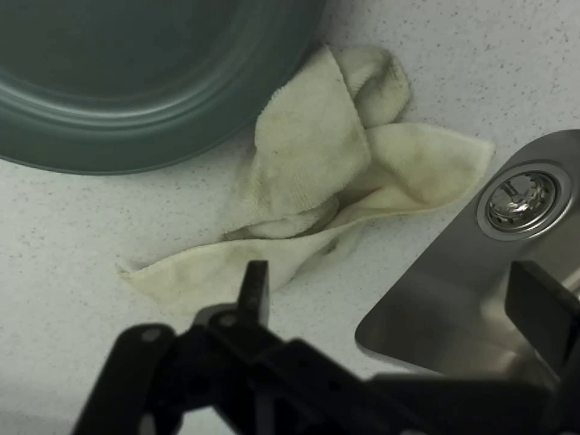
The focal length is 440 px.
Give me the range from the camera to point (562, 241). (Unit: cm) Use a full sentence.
The distance from the camera to point (562, 241) is 55.3 cm.
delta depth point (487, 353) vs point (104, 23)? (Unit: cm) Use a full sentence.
Point (487, 353) is farther from the camera than point (104, 23) by 33.2 cm.
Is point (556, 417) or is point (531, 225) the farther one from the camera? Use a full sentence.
Between point (556, 417) and point (531, 225), the more distant from the lens is point (531, 225).
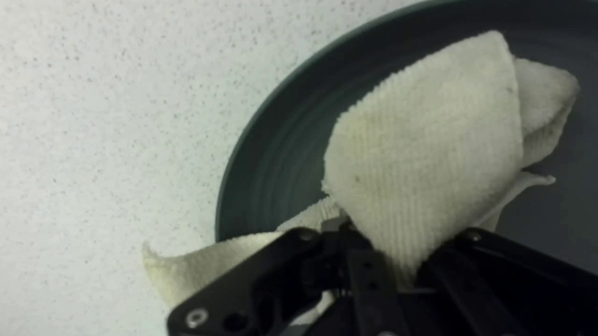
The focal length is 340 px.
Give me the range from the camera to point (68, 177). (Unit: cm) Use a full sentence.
The distance from the camera to point (68, 177) is 24.1 cm.
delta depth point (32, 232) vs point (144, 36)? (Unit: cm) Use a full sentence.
Point (32, 232) is farther from the camera than point (144, 36) by 7.7 cm.
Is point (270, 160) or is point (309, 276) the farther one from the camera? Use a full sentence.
Between point (270, 160) and point (309, 276), the more distant from the lens is point (270, 160).
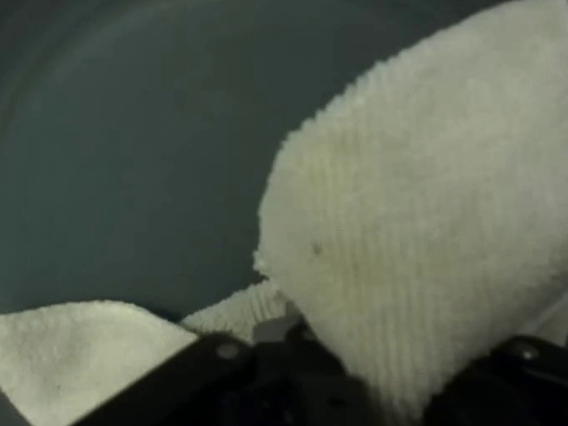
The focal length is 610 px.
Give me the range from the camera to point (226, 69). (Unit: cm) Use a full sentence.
The distance from the camera to point (226, 69) is 18.6 cm.
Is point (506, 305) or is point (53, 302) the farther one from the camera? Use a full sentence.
Between point (506, 305) and point (53, 302), the more distant from the lens is point (53, 302).
